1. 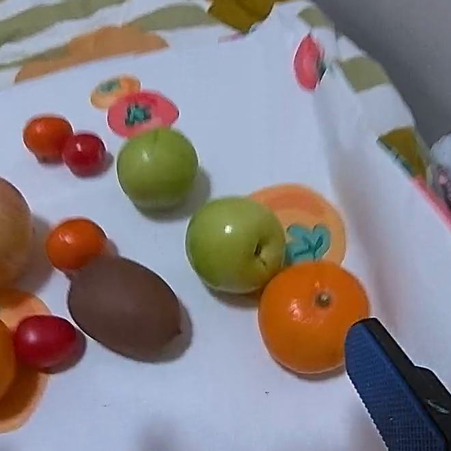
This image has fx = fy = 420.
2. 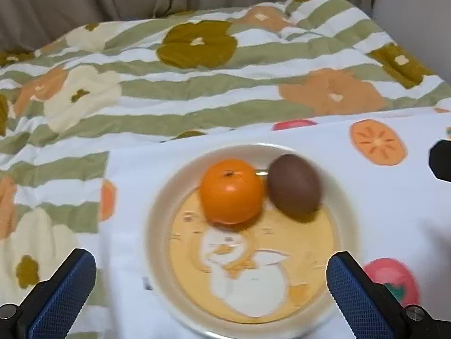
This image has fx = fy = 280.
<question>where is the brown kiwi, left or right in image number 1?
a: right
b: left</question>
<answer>b</answer>
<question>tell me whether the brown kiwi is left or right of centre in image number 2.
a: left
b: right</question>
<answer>b</answer>
